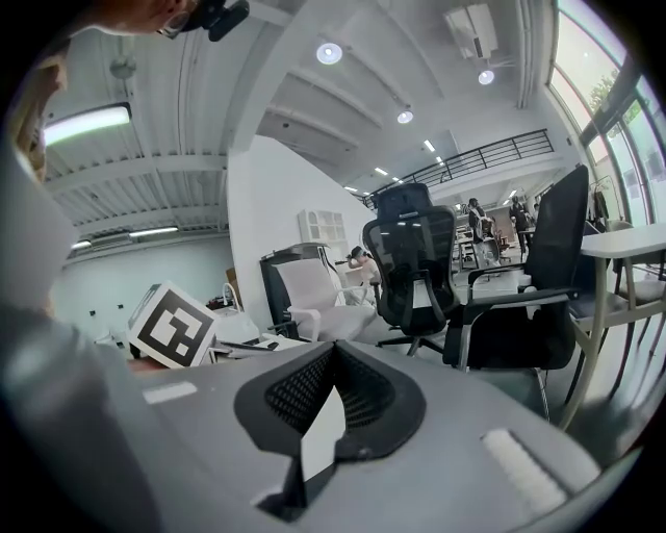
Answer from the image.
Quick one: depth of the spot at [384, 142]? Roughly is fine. 17ft.
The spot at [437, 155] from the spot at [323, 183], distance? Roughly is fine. 17ft.
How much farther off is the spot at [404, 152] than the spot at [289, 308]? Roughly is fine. 13ft.
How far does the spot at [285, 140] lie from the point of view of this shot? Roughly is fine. 15ft.
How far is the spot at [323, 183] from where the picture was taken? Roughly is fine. 11ft.
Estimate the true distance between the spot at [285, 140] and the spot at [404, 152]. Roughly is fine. 15ft.
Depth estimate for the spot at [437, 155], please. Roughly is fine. 16ft.
